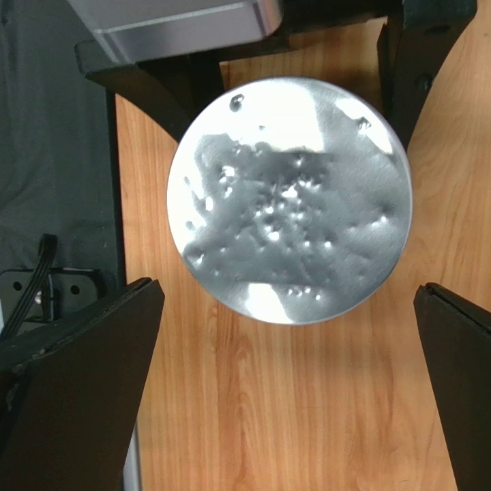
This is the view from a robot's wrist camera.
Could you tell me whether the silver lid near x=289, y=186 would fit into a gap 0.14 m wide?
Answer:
yes
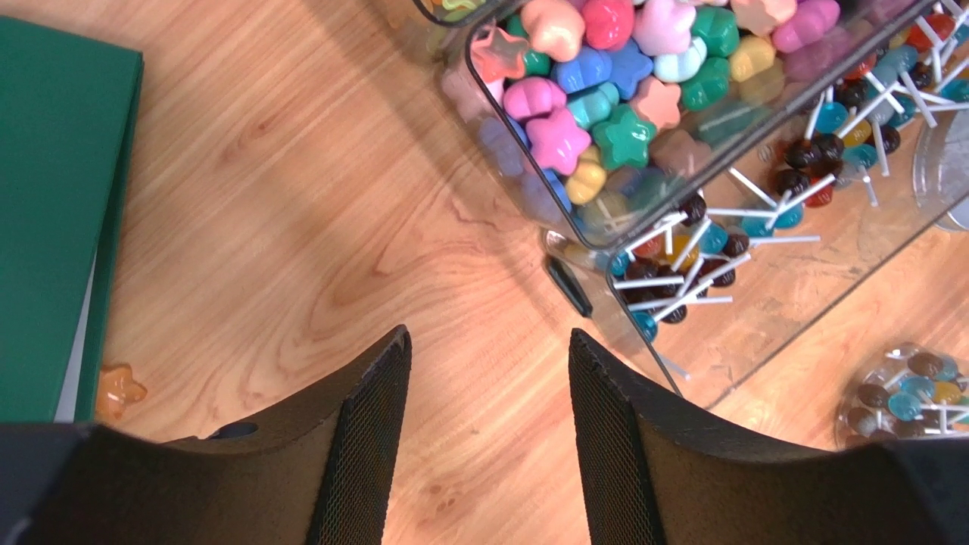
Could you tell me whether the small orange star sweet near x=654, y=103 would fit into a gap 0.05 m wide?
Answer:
yes
